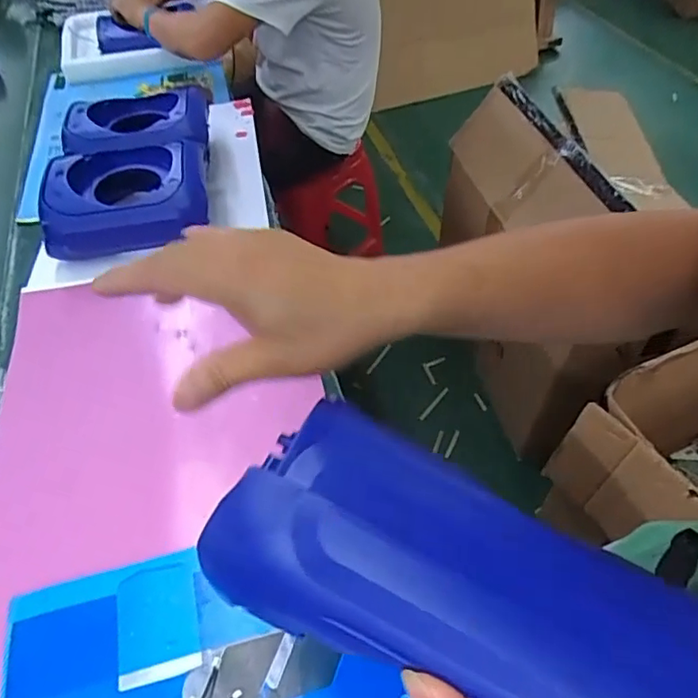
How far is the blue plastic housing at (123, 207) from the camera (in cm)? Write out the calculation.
Endpoints: (38, 212), (206, 192)
Physical size ≈ 24.5 cm
Apparent size = √((206 − 38)² + (212 − 192)²) = 169 px
Focal length ≈ 570 px
Distance = focal length × physical size ÷ apparent size = 570 × 24.5 ÷ 169 = 82.6 cm
